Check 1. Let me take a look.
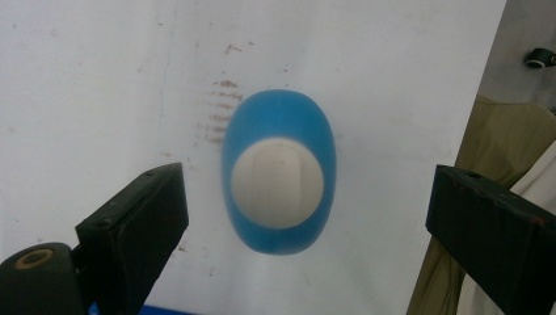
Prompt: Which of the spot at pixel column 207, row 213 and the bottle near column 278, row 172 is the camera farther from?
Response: the spot at pixel column 207, row 213

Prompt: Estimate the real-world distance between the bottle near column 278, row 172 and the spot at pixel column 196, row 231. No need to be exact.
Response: 23 cm

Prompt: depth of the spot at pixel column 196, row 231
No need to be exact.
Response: 29 cm

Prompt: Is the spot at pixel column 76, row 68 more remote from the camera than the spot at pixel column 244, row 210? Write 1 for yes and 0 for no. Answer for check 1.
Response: 1

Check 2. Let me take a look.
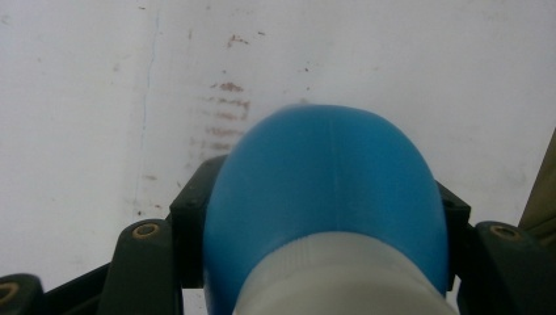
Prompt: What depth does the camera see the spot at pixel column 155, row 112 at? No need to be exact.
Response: 21 cm

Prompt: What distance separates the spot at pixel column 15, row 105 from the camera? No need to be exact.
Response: 21 cm

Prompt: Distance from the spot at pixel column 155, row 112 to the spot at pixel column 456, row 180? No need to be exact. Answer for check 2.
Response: 23 cm

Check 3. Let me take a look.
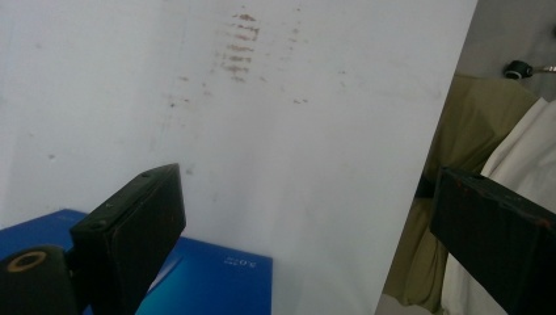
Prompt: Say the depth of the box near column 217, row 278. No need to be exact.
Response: 26 cm

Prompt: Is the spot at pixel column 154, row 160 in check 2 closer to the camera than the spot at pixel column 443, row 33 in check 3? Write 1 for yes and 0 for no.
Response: 1

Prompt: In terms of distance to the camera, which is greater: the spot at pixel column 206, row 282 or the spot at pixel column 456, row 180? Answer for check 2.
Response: the spot at pixel column 456, row 180

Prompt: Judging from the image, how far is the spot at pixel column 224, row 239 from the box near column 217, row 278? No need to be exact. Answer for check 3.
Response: 6 cm

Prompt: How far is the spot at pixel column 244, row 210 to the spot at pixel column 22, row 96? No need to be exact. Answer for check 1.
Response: 30 cm

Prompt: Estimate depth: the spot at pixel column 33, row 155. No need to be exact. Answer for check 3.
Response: 30 cm

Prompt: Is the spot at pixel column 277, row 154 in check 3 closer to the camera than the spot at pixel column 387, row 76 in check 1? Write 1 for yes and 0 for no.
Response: 0

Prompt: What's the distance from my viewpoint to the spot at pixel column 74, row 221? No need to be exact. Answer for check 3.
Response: 28 cm

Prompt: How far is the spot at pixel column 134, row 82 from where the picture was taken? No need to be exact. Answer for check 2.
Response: 21 cm

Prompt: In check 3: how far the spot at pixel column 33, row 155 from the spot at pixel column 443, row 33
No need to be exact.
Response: 47 cm

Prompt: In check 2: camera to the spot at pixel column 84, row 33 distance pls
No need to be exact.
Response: 20 cm

